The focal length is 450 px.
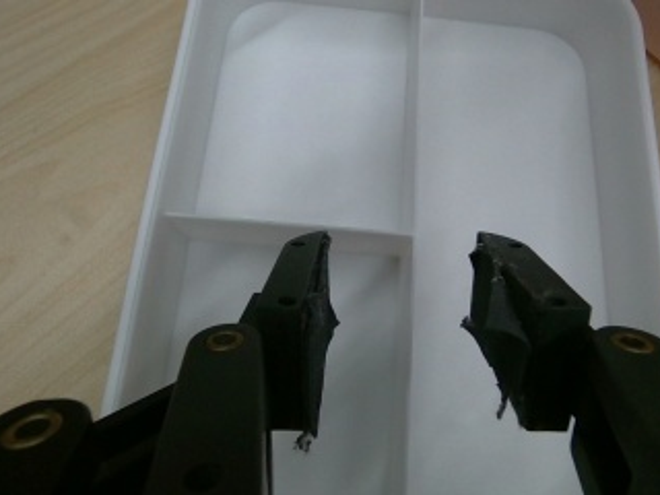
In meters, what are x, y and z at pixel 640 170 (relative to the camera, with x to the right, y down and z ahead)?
(0.106, -0.026, 0.144)

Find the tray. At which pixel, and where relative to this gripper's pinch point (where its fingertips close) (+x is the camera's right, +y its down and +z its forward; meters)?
(652, 207), offset (0.086, -0.020, 0.026)

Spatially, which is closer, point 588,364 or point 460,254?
point 588,364

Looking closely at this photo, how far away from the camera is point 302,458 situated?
138 millimetres

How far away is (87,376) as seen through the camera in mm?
146

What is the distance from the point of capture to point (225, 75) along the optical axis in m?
0.178

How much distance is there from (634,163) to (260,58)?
0.474 ft

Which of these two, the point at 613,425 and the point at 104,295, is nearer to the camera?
the point at 613,425

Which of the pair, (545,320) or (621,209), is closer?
(545,320)

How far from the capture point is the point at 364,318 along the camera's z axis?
0.494 ft

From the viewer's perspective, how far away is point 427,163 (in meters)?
0.167

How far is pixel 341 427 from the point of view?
141 millimetres

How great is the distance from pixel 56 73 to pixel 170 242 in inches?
3.60

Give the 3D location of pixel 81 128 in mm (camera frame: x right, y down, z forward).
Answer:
(-91, -44, 171)

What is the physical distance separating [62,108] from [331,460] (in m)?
0.159

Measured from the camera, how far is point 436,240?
159 millimetres

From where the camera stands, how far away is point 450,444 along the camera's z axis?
0.139 metres

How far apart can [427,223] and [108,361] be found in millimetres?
116
